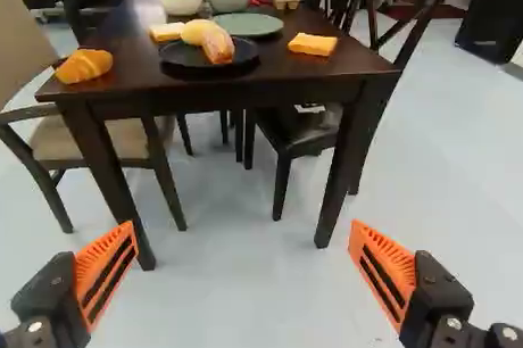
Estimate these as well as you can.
Input: Can I get the width of the croissant at (x=85, y=66)?
Output: 6.9 cm
Input: Need to know how long the croissant at (x=85, y=66) is before moving on.
Output: 12.2 cm
Input: How far do you reckon the croissant at (x=85, y=66) is from the table at (x=152, y=98)?
Output: 15.1 cm
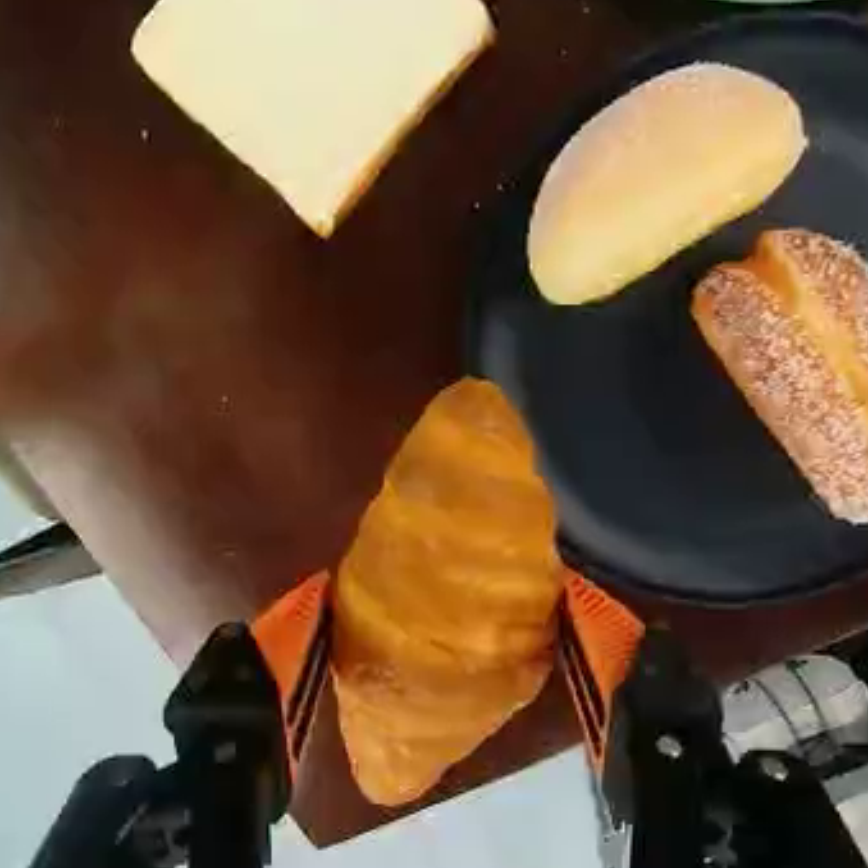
Input: Can I get the width of the pale bun at (x=664, y=167)?
Output: 5.8 cm
Input: How far do you reckon the pale bun at (x=664, y=167) is from the white bread slice at (x=313, y=37)?
Output: 15.5 cm
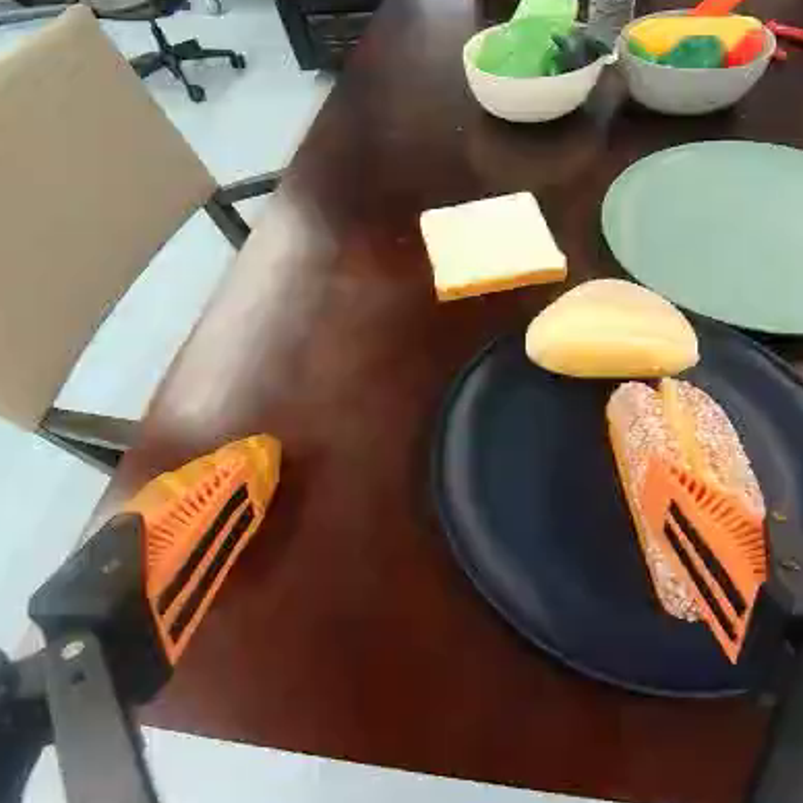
Input: Can I get the width of the pale roll at (x=609, y=330)?
Output: 6.7 cm
Input: How far do you reckon the white bread slice at (x=493, y=243) is from the dark plate at (x=526, y=514)?
Output: 24.4 cm
